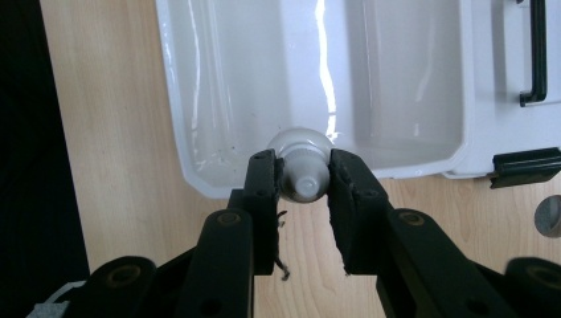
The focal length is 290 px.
Distance of the white rectangular plastic tub at 199,179 relative to the point at 123,228? Measure in centimeters. Reply in plain English.
The straight-line distance between the point at 123,228 and the white rectangular plastic tub at 199,179 is 17.8 cm.
Answer this for the image: the white rectangular plastic tub at 199,179 closer to the camera than the point at 520,84?
Yes
If I'm looking through this camera, how far away is the point at 78,170? Measure in centimeters. Reply in plain English.
The point at 78,170 sits 28.5 cm from the camera.
What is the distance between the camera and the point at 160,203? Measure in centimeters. Reply in plain English.
From where the picture was taken, the point at 160,203 is about 29.3 cm away.
